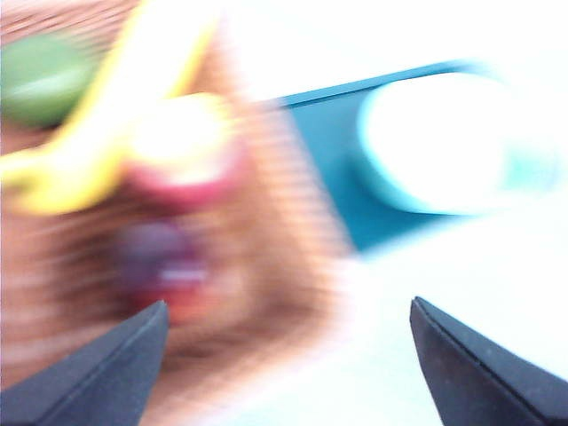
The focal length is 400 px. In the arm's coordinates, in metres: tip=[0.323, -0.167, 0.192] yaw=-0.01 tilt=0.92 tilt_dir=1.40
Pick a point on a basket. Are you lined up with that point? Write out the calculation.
Basket: pixel (275, 243)
Where the gripper would land if lowered straight down: (252, 373)
Gap right in the picture ≈ 0.013 m
Gap up in the picture ≈ 0.086 m
Picture right, in the arm's axes = (cos(yaw), sin(yaw)) = (cos(-0.01), sin(-0.01)) = (1.000, -0.010)
Picture up, in the arm's axes = (-sin(yaw), cos(yaw)) = (0.010, 1.000)
Move = gap right × picture right + gap up × picture up = 0.013 × (1.000, -0.010) + 0.086 × (0.010, 1.000) = (0.014, 0.086) m
New position = tip + move = (0.323, -0.167) + (0.014, 0.086) = (0.337, -0.081) m
Length of the move = √(0.014² + 0.086²) = 0.087 m
Lined up (within 0.02 m)? 0.087 ≥ 0.02, so no
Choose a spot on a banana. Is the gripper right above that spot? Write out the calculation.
Banana: pixel (66, 175)
Where the gripper would land if lowered straight down: (252, 373)
Gap right in the picture ≈ -0.112 m
Gap up in the picture ≈ 0.098 m
Picture right, in the arm's axes = (cos(yaw), sin(yaw)) = (cos(-0.01), sin(-0.01)) = (1.000, -0.010)
Picture up, in the arm's axes = (-sin(yaw), cos(yaw)) = (0.010, 1.000)
Move = gap right × picture right + gap up × picture up = -0.112 × (1.000, -0.010) + 0.098 × (0.010, 1.000) = (-0.111, 0.099) m
New position = tip + move = (0.323, -0.167) + (-0.111, 0.099) = (0.212, -0.068) m
Length of the move = √((-0.111)² + 0.099²) = 0.149 m
Lined up (within 0.02 m)? 0.149 ≥ 0.02, so no
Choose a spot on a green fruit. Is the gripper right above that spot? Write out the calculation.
Green fruit: pixel (48, 71)
Where the gripper would land if lowered straight down: (252, 373)
Gap right in the picture ≈ -0.142 m
Gap up in the picture ≈ 0.174 m
Picture right, in the arm's axes = (cos(yaw), sin(yaw)) = (cos(-0.01), sin(-0.01)) = (1.000, -0.010)
Picture up, in the arm's axes = (-sin(yaw), cos(yaw)) = (0.010, 1.000)
Move = gap right × picture right + gap up × picture up = -0.142 × (1.000, -0.010) + 0.174 × (0.010, 1.000) = (-0.140, 0.175) m
New position = tip + move = (0.323, -0.167) + (-0.140, 0.175) = (0.183, 0.008) m
Length of the move = √((-0.140)² + 0.175²) = 0.224 m
Lined up (within 0.02 m)? 0.224 ≥ 0.02, so no
